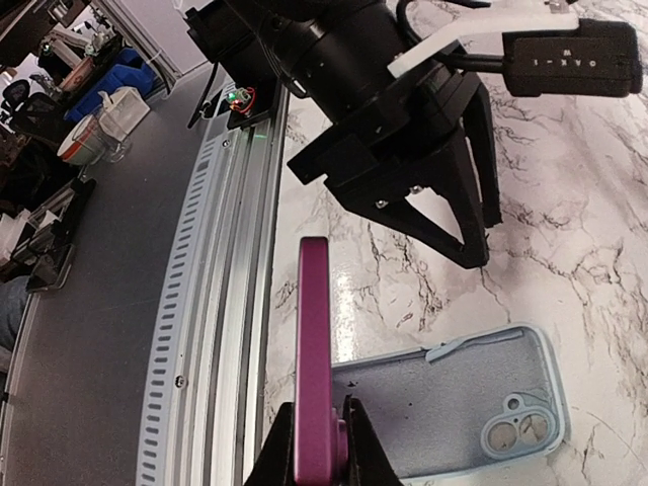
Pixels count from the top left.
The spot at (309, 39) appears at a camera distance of 12.8 cm.
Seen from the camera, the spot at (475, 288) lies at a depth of 19.8 cm.
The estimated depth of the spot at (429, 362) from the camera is 18.8 cm.
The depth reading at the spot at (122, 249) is 40.4 cm.
